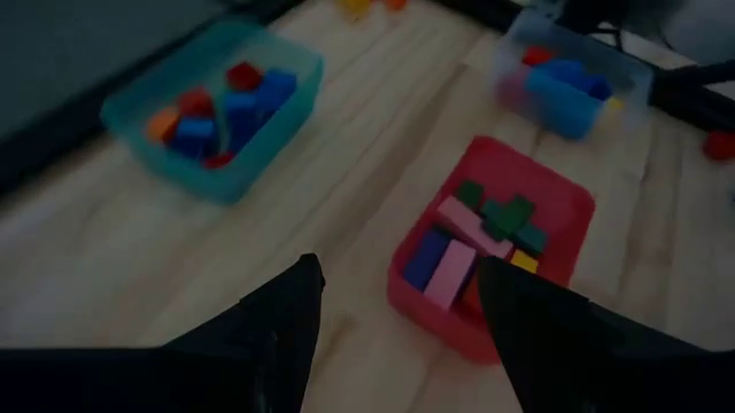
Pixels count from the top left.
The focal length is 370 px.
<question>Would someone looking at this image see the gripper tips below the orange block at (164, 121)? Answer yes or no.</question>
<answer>yes</answer>
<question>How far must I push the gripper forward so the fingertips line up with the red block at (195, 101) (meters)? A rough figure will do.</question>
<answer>around 0.29 m</answer>
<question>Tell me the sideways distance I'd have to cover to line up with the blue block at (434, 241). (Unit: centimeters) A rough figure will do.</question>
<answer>right by 5 cm</answer>
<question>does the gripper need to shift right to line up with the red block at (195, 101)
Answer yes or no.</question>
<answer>no</answer>
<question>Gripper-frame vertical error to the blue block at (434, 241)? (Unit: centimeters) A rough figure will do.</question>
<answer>down by 9 cm</answer>
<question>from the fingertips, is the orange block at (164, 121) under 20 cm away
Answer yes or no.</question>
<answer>no</answer>
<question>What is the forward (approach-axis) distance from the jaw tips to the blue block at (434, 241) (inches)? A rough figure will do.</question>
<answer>around 9 in</answer>
